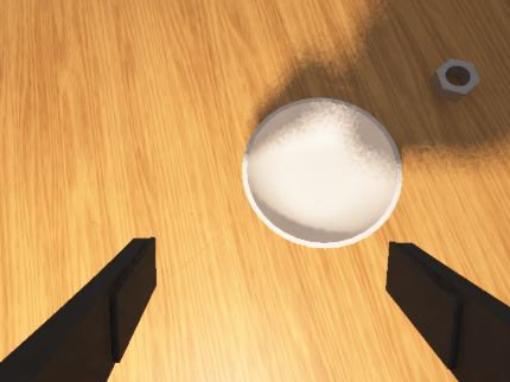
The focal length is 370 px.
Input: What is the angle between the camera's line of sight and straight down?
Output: 14°.
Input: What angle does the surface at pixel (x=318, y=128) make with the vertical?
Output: 45°.
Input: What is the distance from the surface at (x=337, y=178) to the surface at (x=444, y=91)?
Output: 99 millimeters.
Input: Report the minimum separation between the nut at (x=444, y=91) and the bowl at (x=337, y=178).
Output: 61 millimeters.
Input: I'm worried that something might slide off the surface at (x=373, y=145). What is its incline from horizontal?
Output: 57°.
